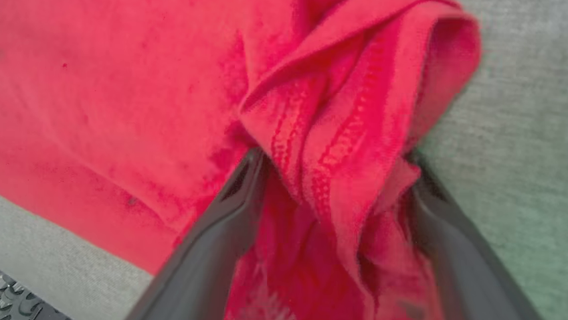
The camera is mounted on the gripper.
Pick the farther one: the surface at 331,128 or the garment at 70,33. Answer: The garment at 70,33.
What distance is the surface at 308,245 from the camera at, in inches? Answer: Looks like 4.2 inches.
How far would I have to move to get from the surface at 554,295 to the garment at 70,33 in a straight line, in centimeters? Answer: approx 18.9 centimeters
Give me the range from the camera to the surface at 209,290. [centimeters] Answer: 7.0 centimeters from the camera.
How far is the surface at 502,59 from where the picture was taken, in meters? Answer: 0.079 meters or so.
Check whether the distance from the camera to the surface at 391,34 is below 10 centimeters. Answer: yes
